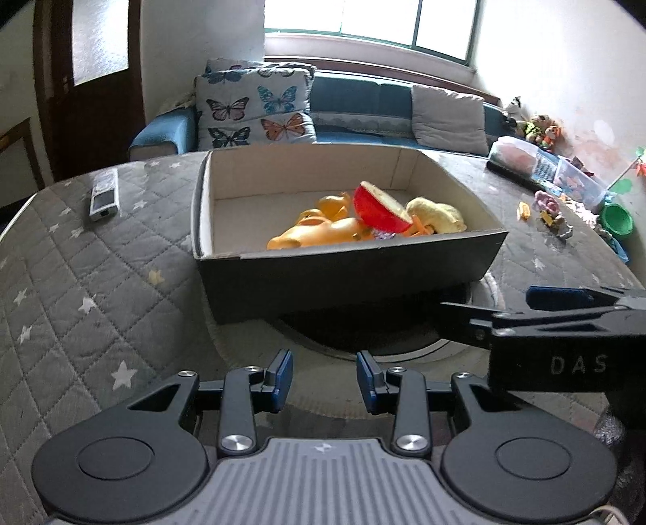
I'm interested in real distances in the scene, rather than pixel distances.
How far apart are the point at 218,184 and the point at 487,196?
440 mm

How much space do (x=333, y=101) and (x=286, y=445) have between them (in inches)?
75.47

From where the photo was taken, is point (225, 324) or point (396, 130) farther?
point (396, 130)

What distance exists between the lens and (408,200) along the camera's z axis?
1.282ft

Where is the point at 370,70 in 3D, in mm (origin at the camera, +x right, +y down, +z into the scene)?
(330, -1569, 1778)

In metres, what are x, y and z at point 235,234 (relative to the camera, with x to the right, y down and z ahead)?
(-0.093, -0.052, 0.300)

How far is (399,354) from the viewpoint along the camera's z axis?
22.5 cm

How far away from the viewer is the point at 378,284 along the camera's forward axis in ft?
0.79

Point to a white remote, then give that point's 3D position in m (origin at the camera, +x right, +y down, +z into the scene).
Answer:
[104, 195], at (-0.322, -0.130, 0.336)

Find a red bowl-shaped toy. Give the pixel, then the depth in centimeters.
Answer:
(382,208), 23.3 centimeters

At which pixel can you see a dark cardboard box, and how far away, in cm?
(343, 275), 21.9 cm

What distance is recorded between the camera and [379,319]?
0.25m

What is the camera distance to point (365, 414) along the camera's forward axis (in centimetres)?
18.6

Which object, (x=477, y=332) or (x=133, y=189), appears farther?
(x=133, y=189)

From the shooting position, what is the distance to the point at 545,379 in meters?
0.07

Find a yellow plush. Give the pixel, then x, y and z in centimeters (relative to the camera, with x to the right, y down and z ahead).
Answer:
(437,212), at (10.8, -6.9, 26.9)

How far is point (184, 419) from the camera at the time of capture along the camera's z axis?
7.1 centimetres

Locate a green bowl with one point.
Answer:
(615,218)

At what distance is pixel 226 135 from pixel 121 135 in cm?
101.7

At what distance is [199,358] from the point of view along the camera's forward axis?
0.20 m

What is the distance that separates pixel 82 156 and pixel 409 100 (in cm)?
237.0

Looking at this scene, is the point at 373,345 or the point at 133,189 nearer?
the point at 373,345
